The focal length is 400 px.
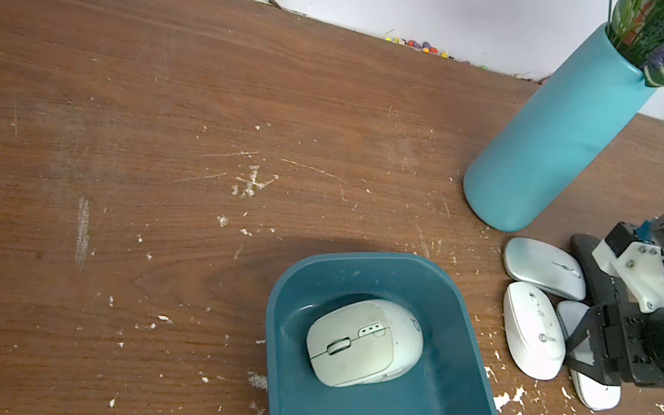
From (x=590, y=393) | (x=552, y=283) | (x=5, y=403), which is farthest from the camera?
(x=552, y=283)

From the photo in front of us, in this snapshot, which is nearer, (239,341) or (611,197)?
(239,341)

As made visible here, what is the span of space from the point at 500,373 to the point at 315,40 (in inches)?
17.25

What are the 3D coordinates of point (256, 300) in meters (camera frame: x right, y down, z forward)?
(-0.061, 0.074, 0.348)

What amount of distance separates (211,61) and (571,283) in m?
0.47

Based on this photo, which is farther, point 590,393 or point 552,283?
point 552,283

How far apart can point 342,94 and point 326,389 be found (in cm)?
33.1

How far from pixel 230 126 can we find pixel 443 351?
0.30 metres

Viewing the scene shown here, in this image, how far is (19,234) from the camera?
33.4cm

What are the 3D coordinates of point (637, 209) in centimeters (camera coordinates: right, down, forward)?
(47.5, 0.2, 56.5)

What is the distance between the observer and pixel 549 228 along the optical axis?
48.9cm

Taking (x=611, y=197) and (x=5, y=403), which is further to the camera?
(x=611, y=197)

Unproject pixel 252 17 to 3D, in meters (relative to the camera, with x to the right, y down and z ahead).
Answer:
(-0.094, -0.221, 0.540)

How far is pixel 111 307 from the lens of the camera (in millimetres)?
321

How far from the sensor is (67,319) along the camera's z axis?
0.31 metres

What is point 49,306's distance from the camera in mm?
312

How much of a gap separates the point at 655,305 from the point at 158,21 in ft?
1.86

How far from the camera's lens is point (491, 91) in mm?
610

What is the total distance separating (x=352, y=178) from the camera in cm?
44.4

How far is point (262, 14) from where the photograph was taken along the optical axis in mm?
547

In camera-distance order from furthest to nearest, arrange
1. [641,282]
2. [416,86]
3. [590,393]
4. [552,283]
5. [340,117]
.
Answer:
[416,86] > [340,117] > [552,283] > [590,393] > [641,282]

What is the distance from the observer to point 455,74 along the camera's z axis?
60.6cm

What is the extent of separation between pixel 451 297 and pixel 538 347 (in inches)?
4.61
